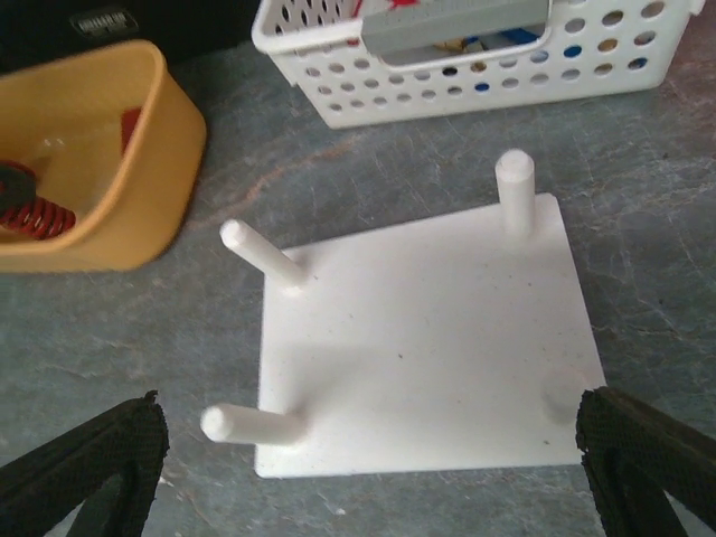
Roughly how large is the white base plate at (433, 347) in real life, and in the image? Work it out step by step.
True size ≈ 15.8 cm
Edge pixels: (262, 343), (590, 327)
Size in pixels = √((590 − 262)² + (343 − 327)²) = 328 px
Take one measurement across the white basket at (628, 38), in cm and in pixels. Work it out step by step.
True size ≈ 19.4 cm
Edge pixels: (275, 63), (669, 63)
Size in pixels = 669 − 275 = 394 px
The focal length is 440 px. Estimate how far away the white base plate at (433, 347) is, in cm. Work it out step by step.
Distance = focal length × true size ÷ size in pixels = 440 × 15.8 ÷ 328 = 21.2 cm
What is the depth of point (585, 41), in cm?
19.7
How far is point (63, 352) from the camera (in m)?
0.304
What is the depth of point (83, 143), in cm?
38.8
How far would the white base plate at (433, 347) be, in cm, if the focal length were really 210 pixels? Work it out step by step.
Distance = focal length × true size ÷ size in pixels = 210 × 15.8 ÷ 328 = 10.1 cm
